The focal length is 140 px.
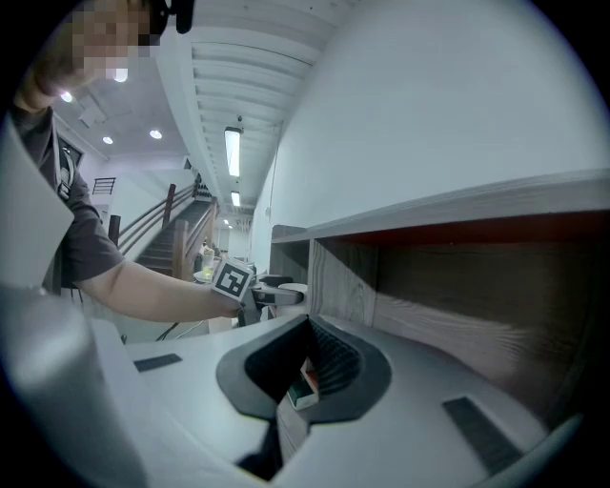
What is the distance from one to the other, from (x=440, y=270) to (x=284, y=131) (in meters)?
1.749

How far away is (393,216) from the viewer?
0.298ft

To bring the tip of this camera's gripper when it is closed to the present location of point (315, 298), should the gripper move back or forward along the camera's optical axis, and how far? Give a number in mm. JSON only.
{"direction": "forward", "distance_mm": 83}

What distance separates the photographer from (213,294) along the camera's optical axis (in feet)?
0.828

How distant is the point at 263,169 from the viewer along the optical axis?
2465 mm

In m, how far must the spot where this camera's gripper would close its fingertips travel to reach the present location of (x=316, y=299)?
0.089

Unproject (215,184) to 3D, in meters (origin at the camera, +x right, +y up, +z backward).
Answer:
(-2.154, 1.364, -2.786)

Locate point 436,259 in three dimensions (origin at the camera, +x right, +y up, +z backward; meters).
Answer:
(0.168, -0.020, -0.157)

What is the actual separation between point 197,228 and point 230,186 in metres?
1.344

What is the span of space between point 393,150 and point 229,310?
463 mm

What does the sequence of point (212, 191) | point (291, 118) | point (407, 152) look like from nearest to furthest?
point (407, 152) < point (291, 118) < point (212, 191)

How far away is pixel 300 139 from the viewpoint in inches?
30.23

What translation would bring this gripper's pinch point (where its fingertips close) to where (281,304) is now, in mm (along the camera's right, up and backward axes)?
(-54, -73, -179)

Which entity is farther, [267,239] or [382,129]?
[267,239]

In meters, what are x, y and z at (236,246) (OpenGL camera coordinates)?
(-1.892, -0.049, -3.445)

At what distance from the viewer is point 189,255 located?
206.8 centimetres

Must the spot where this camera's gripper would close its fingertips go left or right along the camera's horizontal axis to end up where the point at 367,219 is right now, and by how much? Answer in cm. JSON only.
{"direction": "right", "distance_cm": 5.4}

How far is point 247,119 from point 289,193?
1.462m

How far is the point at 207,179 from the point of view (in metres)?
2.474

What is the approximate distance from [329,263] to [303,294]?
0.145 m

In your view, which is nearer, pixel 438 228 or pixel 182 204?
pixel 438 228

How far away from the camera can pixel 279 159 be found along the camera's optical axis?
4.300 ft

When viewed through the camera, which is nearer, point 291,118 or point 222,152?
point 291,118

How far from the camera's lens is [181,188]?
3.276 meters

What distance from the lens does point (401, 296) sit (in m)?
0.198

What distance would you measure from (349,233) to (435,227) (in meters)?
0.073

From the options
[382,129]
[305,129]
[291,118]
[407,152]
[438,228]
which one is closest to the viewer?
[438,228]
